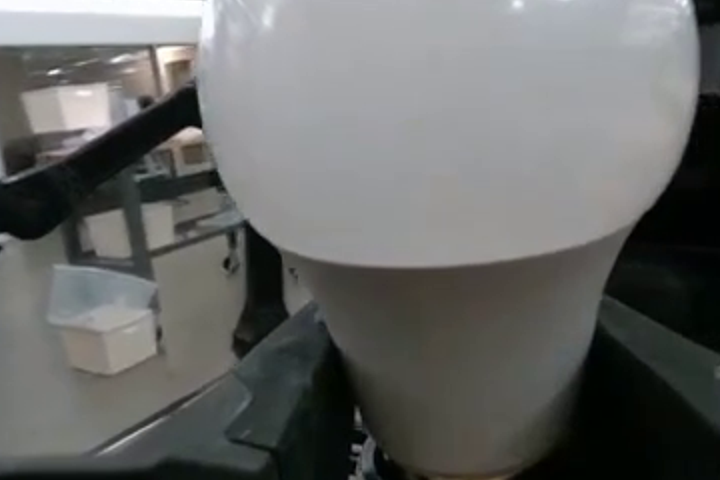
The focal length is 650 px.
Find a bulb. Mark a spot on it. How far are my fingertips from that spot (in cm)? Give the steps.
Where the fingertips would meet: at (454, 315), depth ≈ 10.9 cm
Bulb: at (449, 63), depth ≈ 5.9 cm
Forward = object depth − fingertip depth = 5.9 − 10.9 = -5.0 cm
Right of the fingertips ≈ -0.5 cm
Down from the fingertips ≈ -3.1 cm
Straight-line distance = √(forward² + right² + down²) = √((-5.0)² + (-0.5)² + (-3.1)²) = 5.9 cm
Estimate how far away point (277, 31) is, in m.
0.063
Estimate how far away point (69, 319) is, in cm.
289.5
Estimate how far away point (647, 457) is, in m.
0.074
